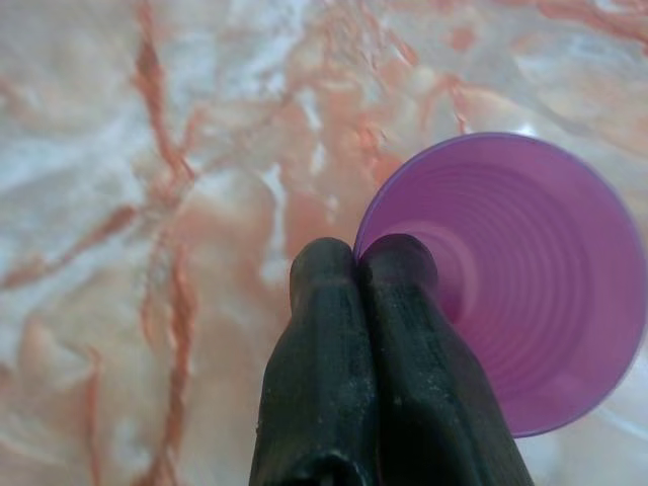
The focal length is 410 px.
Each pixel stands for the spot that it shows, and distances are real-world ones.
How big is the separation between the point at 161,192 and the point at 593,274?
8.36 inches

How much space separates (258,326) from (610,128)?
219 mm

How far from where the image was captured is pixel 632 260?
4.19 inches

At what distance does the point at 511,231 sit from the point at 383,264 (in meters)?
0.075

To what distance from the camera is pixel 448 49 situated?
27.2 centimetres

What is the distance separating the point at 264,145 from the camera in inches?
9.70

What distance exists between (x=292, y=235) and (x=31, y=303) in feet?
0.453

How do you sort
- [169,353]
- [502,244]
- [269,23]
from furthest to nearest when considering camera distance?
[269,23] → [169,353] → [502,244]

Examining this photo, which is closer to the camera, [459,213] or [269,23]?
[459,213]

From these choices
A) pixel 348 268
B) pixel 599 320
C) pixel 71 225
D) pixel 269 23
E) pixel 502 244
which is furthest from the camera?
pixel 269 23

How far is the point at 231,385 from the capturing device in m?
0.179

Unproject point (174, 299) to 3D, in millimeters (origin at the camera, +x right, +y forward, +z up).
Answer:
(-74, 203, -27)

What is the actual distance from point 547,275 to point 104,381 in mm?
188

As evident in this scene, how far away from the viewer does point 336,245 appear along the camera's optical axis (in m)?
0.102

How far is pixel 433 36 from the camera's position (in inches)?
11.00

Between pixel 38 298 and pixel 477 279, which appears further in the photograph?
pixel 38 298

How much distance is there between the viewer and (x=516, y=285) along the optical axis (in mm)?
144

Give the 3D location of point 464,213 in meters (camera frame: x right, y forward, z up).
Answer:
(0.050, 0.147, 0.011)

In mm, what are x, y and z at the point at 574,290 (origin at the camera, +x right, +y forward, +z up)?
(76, 124, -14)

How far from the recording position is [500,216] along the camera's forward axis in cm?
14.1

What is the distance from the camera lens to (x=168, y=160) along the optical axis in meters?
0.249

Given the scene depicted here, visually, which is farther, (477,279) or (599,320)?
(477,279)

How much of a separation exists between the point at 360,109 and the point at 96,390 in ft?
0.673
